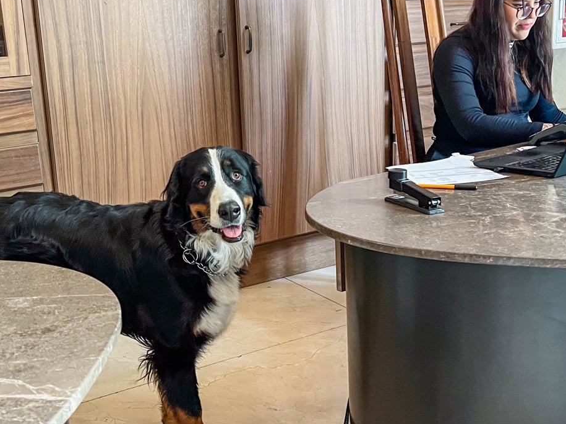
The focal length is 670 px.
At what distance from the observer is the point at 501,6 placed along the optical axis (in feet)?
7.25

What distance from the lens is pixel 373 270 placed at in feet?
4.27

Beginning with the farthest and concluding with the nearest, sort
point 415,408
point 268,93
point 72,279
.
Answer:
point 268,93
point 415,408
point 72,279

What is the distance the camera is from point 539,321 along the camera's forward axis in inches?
46.0

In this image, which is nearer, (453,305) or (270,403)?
(453,305)

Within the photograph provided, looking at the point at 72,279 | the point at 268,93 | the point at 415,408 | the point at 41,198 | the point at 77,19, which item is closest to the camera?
the point at 72,279

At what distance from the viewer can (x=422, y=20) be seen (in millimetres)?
2903

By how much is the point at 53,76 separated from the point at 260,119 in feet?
2.86

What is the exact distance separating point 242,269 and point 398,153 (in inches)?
53.6

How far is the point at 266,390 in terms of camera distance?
212 centimetres

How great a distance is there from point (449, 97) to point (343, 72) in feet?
2.72

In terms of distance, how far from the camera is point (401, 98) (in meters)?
2.56

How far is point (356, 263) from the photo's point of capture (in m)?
1.35

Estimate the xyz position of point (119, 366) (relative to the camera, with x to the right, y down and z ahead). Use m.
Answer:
(-0.58, 0.54, 2.34)

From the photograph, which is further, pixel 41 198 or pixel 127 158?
pixel 127 158

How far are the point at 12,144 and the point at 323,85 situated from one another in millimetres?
1343

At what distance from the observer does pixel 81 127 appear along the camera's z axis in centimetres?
242

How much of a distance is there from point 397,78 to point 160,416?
1493mm

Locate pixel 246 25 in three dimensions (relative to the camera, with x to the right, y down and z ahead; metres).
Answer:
(-0.15, -0.76, 2.67)

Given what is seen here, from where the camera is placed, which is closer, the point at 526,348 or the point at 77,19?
the point at 526,348

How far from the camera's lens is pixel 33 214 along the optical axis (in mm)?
1794

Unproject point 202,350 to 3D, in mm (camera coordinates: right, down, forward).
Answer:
(-221, 377, 1833)

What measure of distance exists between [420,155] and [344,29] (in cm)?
74
